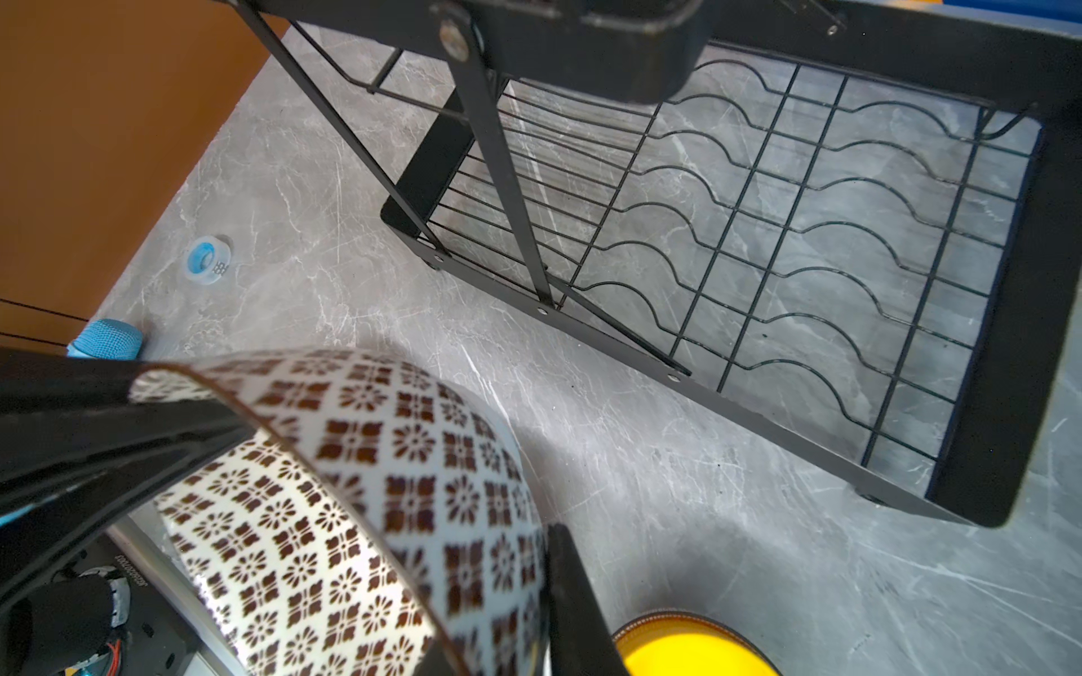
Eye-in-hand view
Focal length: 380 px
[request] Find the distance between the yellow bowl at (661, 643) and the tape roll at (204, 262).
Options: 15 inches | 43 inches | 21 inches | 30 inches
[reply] 21 inches
